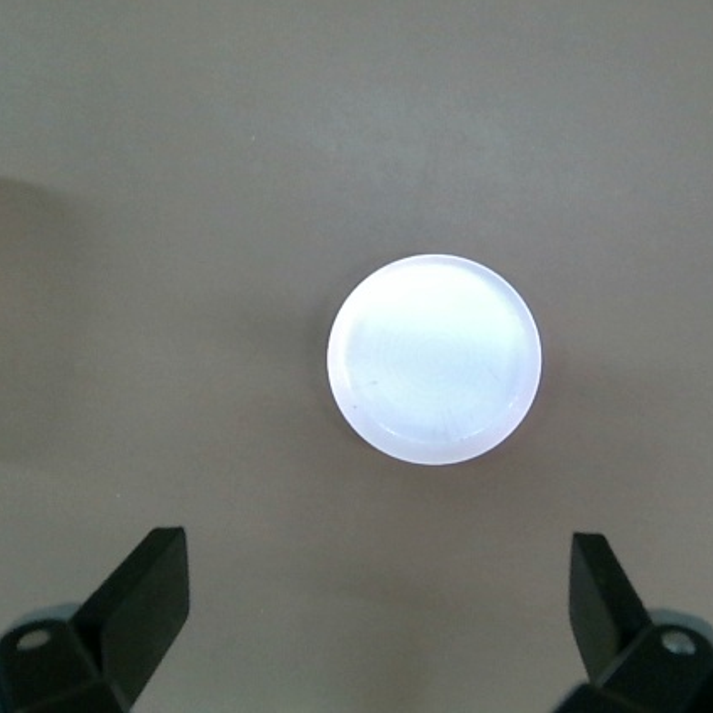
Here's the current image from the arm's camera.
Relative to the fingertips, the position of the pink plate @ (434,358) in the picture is higher.
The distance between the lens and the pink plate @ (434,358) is 573 mm.
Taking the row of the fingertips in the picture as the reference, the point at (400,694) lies below it.
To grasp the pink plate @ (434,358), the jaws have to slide right.
